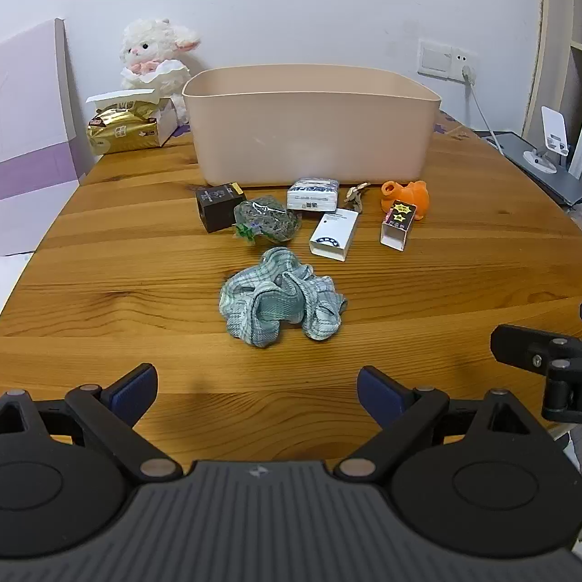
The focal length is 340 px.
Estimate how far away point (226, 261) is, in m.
0.302
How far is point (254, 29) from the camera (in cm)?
56.2
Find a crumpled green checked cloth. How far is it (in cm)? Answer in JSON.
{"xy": [281, 305], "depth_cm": 21.7}
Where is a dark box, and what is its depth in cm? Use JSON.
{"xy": [216, 207], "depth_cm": 31.6}
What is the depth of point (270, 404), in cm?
20.3
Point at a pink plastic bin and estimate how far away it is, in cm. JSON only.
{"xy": [311, 127], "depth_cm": 31.9}
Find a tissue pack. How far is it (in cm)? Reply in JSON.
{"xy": [313, 194], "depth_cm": 30.9}
